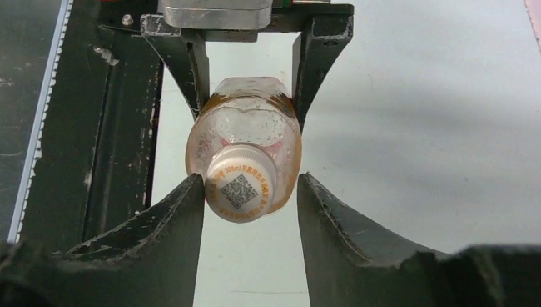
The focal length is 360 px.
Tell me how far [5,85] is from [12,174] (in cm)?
10.5

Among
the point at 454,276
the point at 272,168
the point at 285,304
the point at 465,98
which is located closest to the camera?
the point at 454,276

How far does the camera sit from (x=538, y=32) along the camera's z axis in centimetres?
73.6

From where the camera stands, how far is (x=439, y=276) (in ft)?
0.138

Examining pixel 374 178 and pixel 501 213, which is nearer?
pixel 374 178

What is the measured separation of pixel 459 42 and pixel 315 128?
35.4 cm

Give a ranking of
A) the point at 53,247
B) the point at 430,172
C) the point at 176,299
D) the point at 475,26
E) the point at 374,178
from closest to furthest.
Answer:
1. the point at 176,299
2. the point at 53,247
3. the point at 374,178
4. the point at 430,172
5. the point at 475,26

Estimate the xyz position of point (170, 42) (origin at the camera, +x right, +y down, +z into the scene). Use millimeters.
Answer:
(-53, -58, 182)

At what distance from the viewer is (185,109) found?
0.447 meters

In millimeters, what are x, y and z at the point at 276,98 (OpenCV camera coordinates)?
(3, -33, 215)

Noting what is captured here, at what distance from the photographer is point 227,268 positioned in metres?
0.408

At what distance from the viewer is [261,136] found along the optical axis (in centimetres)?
17.6

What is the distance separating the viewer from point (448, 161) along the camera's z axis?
55.4 centimetres

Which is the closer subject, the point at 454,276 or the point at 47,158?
the point at 454,276

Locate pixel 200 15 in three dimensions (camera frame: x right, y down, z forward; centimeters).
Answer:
(-2.6, -5.1, 12.9)

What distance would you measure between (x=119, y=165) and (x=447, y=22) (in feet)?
1.997

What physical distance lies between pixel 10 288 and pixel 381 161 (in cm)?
51.4

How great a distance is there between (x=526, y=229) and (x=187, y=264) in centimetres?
61.7

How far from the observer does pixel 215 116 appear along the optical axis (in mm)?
178

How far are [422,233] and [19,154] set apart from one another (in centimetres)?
50.5

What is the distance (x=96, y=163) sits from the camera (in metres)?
0.392

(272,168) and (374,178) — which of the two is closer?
(272,168)

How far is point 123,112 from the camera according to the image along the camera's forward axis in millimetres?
418
